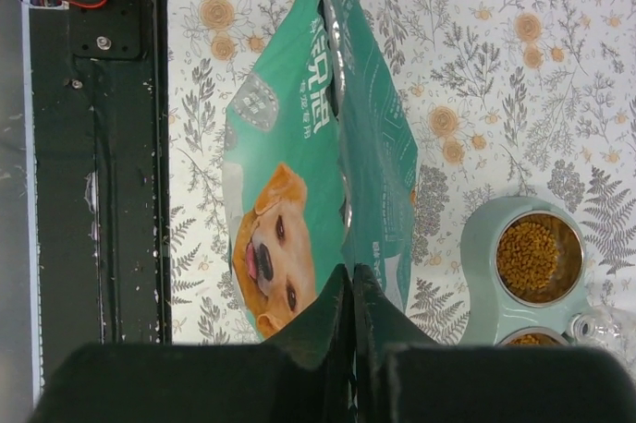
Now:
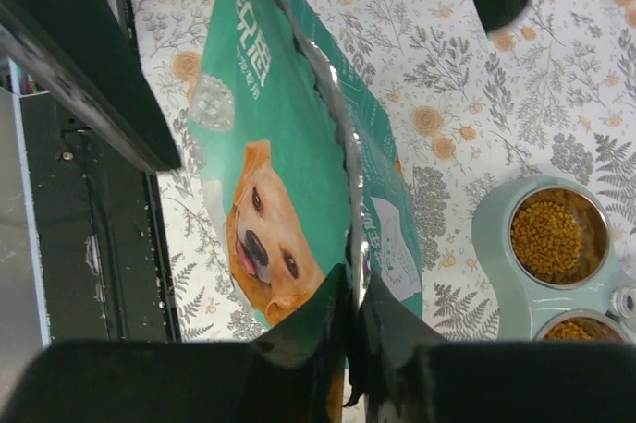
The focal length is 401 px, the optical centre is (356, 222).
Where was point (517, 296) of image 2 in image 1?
[489, 304]
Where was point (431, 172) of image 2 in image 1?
[436, 173]
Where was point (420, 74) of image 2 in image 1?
[446, 73]
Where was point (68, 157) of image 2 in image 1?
[78, 86]
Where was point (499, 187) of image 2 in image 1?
[496, 200]
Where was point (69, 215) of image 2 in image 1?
[72, 147]
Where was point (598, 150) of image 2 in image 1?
[591, 182]
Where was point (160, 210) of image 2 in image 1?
[166, 158]
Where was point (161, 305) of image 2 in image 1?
[154, 253]
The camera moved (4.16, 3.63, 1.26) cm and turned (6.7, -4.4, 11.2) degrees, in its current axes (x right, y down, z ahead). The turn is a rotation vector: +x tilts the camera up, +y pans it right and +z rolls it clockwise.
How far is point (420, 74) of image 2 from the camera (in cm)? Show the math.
In image 1: (446, 73)
Lens distortion: small
Without the rotation = (446, 73) rotated by (-6.7, 4.4, -11.2) degrees = (449, 105)
Disparity in y = 105 − 74 = 31 px
Pixels from centre = 105 − 222 = -117 px
Depth = (focal length × move down − pixels from centre × move ahead) / disparity = (401 × 3.63 − (-117) × 1.26) / 31 = (1455.63 − (-147.42)) / 31 = 1603.05 / 31 = 51.7 cm
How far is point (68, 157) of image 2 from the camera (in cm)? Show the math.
In image 1: (78, 86)
Lens distortion: small
Without the rotation = (78, 86) rotated by (-6.7, 4.4, -11.2) degrees = (112, 190)
Disparity in x = 112 − 68 = 44 px
Pixels from centre = 112 − 356 = -244 px
Depth = (focal length × move right − pixels from centre × move ahead) / disparity = (401 × 4.16 − (-244) × 1.26) / 44 = (1668.16 − (-307.44)) / 44 = 1975.6 / 44 = 44.9 cm
